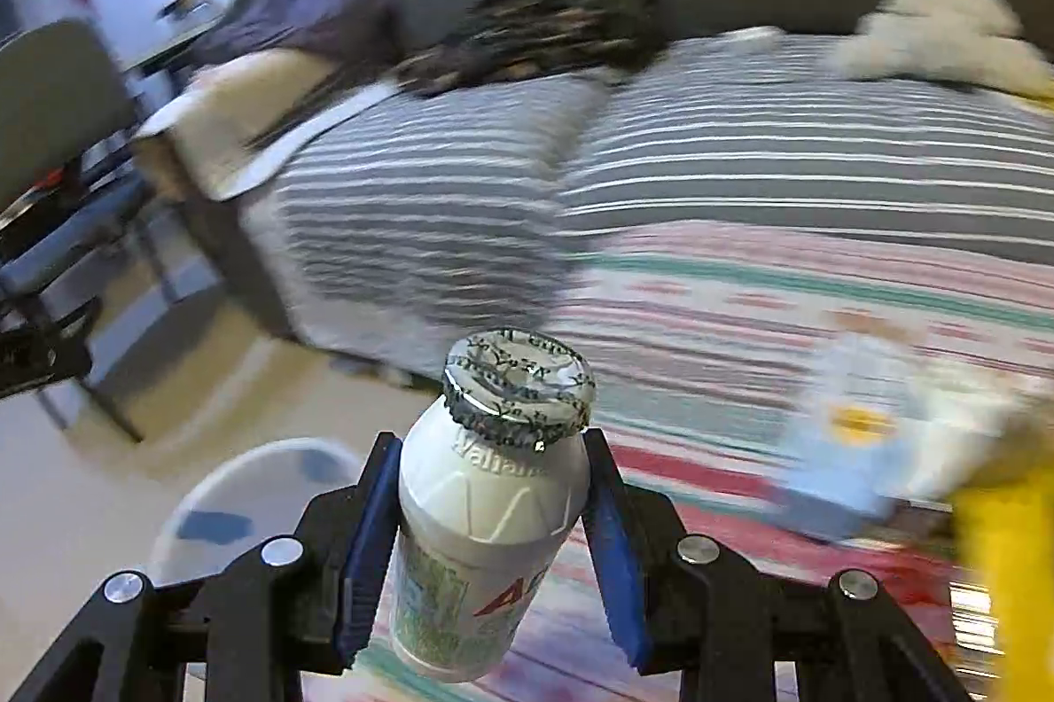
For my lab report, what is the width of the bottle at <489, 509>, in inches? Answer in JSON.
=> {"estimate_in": 1.3}
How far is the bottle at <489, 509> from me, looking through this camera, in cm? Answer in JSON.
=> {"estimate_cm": 9.0}
